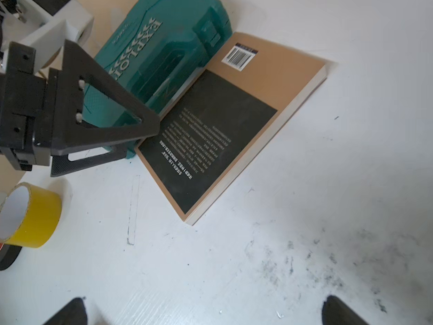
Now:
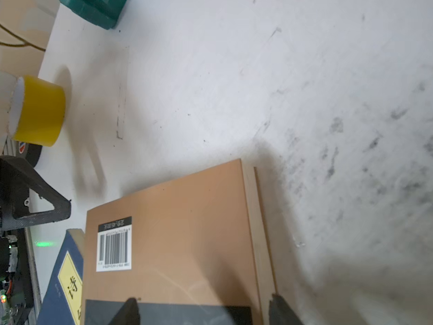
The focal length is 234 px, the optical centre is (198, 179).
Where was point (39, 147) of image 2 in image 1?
[19, 248]
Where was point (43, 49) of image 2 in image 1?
hidden
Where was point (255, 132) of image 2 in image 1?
[243, 245]
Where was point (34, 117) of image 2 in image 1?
[31, 222]
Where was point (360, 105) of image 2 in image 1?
[296, 234]
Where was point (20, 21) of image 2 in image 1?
hidden
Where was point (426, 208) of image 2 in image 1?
[333, 286]
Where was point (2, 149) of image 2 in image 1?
out of view
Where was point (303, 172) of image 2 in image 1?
[274, 269]
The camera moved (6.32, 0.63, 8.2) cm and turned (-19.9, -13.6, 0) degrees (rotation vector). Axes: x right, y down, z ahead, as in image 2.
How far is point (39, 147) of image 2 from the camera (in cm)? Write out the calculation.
In image 1: (19, 248)
Lens distortion: small
Without the rotation = (19, 248) rotated by (19.9, 13.6, 0) degrees = (99, 161)
Parallax in x = 99 - 39 = 60 px
Pixels from centre = 99 - 198 = -99 px
Depth = (focal length * move right - pixels from centre * move ahead) / parallax = (234 * 6.32 - (-99) * 8.2) / 60 = (1478.88 - (-811.8)) / 60 = 2290.68 / 60 = 38.2 cm
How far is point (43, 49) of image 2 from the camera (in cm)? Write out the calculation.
In image 1: hidden, so can't triangulate
Depth by eye ~ 50.9 cm
